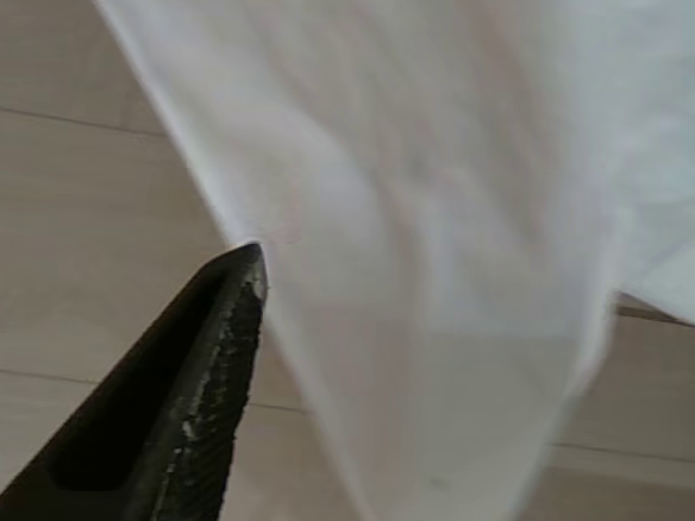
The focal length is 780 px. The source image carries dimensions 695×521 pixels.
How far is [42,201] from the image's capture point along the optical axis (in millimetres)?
614

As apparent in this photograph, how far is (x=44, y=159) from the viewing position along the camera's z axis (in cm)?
62.2

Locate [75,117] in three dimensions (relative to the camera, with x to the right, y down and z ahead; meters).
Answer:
(-0.204, -0.109, 0.630)

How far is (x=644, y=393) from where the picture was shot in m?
0.59

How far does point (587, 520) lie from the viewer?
0.56 meters

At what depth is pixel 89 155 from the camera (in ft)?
2.04

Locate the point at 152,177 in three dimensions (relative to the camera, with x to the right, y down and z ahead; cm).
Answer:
(-14.6, -6.3, 62.0)

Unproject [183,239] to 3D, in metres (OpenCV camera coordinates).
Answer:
(-0.121, -0.015, 0.609)

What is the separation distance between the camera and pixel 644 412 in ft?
1.92

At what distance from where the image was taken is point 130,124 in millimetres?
629

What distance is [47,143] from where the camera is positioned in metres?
0.62

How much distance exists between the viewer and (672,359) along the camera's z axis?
1.954 feet
